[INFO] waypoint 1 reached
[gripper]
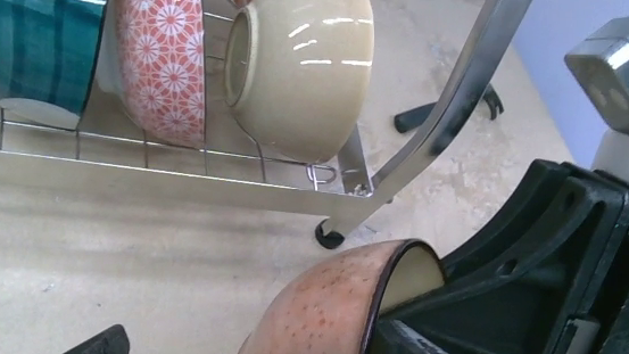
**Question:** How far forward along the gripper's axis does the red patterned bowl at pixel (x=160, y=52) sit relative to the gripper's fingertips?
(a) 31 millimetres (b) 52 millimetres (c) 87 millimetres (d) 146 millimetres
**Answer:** (d) 146 millimetres

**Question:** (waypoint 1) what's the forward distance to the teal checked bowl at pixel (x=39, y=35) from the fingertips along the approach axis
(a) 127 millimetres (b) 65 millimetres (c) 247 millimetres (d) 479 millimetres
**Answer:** (a) 127 millimetres

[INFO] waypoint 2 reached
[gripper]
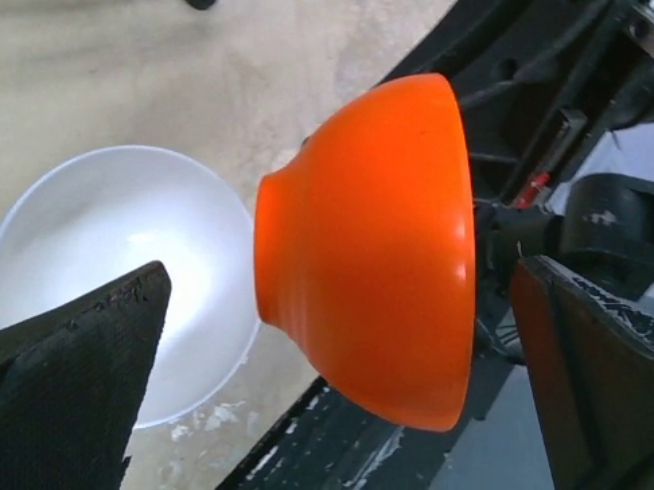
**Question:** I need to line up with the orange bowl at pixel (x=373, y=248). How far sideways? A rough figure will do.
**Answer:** 6 millimetres right

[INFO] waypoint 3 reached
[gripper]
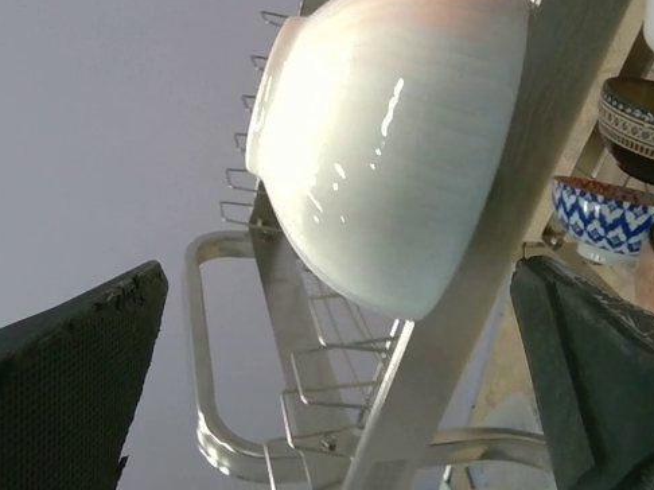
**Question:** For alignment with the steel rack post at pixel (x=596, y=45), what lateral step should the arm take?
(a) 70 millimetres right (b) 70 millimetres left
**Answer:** (a) 70 millimetres right

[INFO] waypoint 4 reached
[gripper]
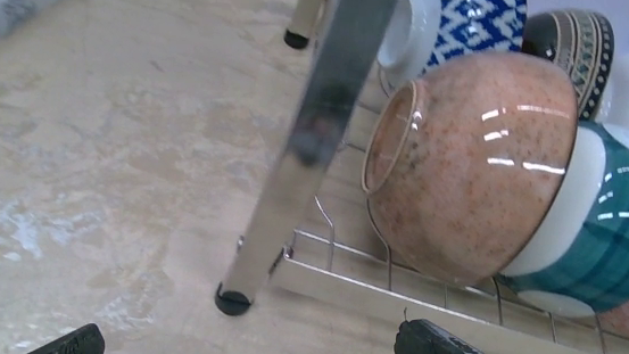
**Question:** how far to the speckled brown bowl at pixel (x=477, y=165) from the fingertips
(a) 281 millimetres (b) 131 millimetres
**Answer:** (b) 131 millimetres

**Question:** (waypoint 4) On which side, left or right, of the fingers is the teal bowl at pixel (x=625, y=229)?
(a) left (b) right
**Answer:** (b) right

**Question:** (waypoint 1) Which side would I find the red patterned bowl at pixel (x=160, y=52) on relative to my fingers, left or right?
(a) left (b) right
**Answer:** (a) left

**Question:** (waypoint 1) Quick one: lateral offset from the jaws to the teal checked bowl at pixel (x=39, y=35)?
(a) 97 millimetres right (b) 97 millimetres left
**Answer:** (b) 97 millimetres left

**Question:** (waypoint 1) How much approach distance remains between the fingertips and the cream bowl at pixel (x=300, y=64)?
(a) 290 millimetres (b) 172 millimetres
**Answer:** (b) 172 millimetres

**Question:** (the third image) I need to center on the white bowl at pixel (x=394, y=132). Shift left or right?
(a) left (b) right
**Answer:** (b) right

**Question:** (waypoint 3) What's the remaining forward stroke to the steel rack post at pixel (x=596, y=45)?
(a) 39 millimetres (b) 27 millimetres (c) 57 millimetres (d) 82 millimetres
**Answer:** (c) 57 millimetres

